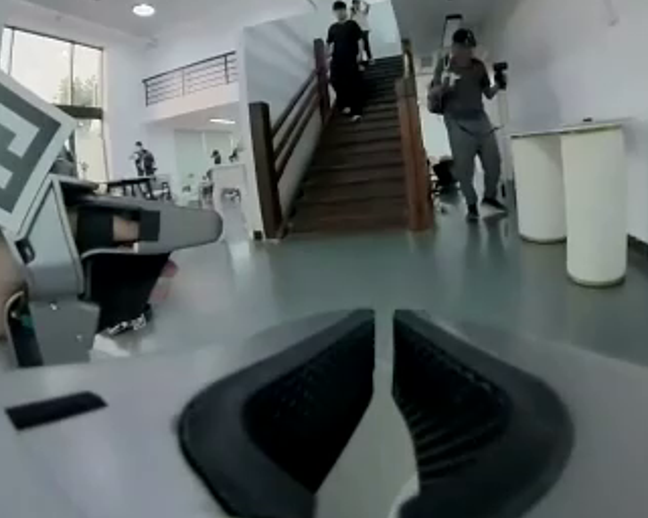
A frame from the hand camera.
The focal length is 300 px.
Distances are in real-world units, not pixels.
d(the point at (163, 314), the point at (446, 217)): 7.7 feet
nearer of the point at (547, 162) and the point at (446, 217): the point at (547, 162)
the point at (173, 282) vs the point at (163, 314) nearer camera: the point at (163, 314)
